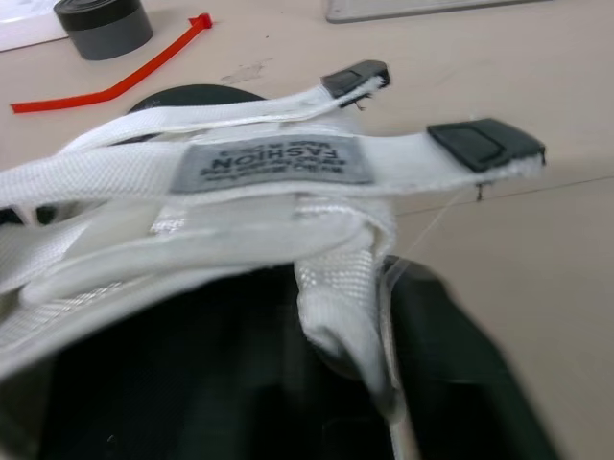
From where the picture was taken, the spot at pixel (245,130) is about 10.3 cm away.
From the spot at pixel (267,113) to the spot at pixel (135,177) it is 4.8 cm.
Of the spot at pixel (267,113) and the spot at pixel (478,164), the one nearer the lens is the spot at pixel (478,164).
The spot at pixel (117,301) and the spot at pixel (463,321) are 6.3 cm apart.
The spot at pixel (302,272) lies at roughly 6.7 cm from the camera.
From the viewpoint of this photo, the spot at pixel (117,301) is 6.7 cm away.
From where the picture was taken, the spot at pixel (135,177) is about 7.7 cm away.
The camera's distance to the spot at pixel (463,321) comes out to 6.5 cm.
